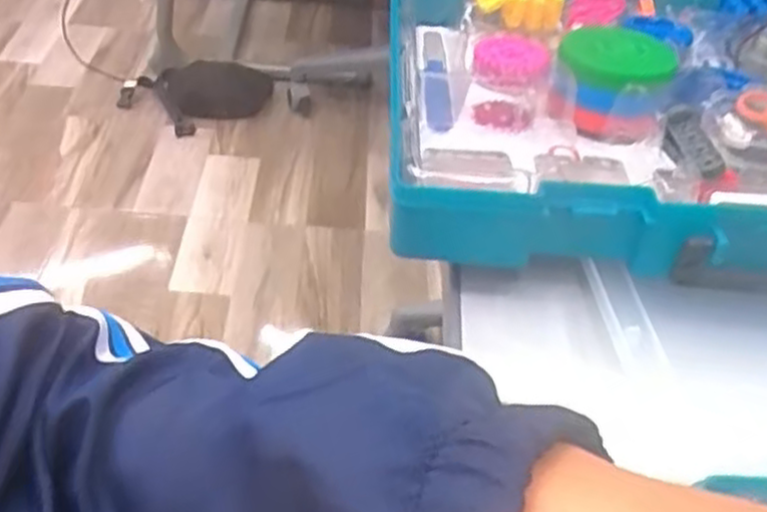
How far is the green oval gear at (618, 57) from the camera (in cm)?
42.0
